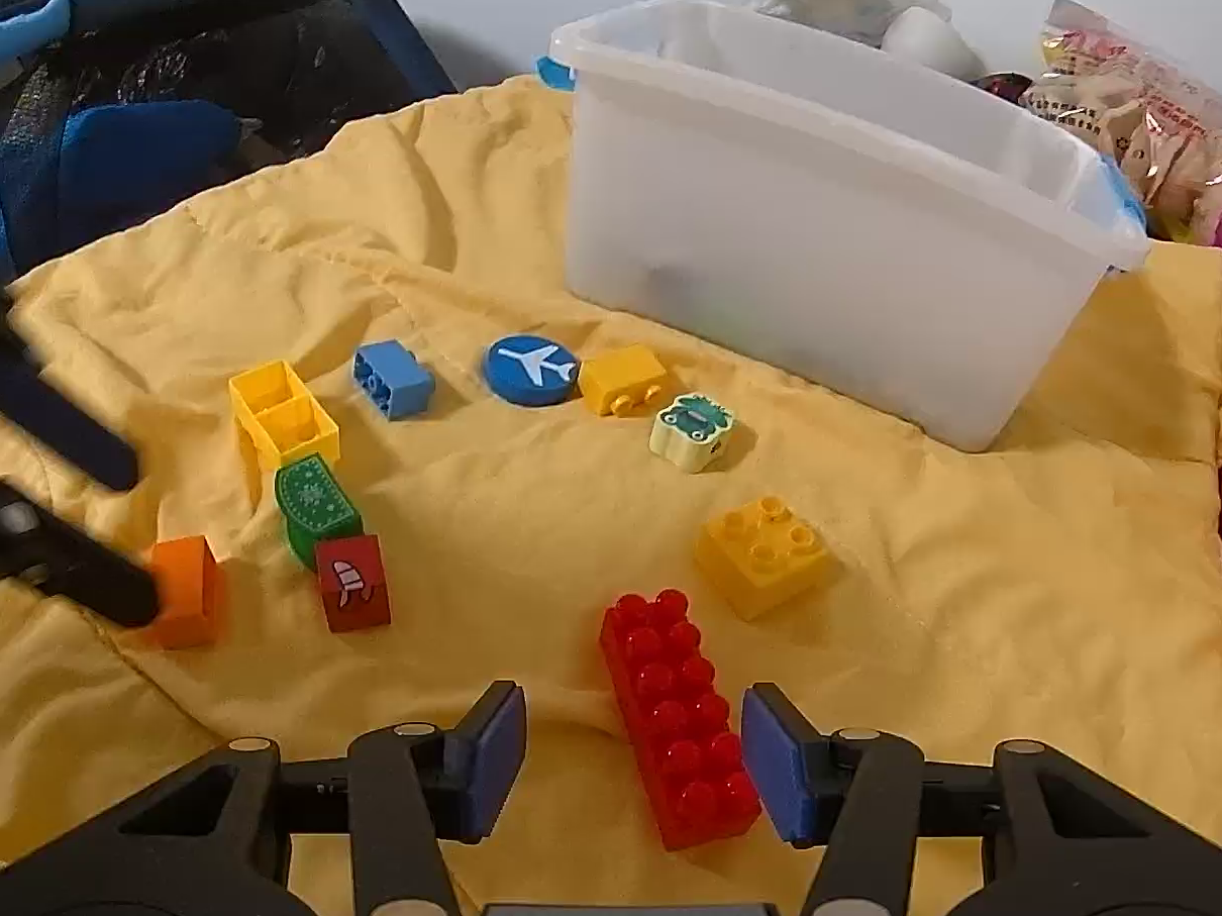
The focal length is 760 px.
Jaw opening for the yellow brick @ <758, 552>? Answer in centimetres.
Width-wise, the yellow brick @ <758, 552> comes in at 3.8 cm.
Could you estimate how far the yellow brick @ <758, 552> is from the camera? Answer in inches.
The yellow brick @ <758, 552> has a depth from the camera of 9.6 in.
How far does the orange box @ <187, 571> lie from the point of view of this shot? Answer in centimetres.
The camera is separated from the orange box @ <187, 571> by 20.0 cm.
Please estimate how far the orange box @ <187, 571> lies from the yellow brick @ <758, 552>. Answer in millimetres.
Measured point to point, the orange box @ <187, 571> and the yellow brick @ <758, 552> are 182 mm apart.
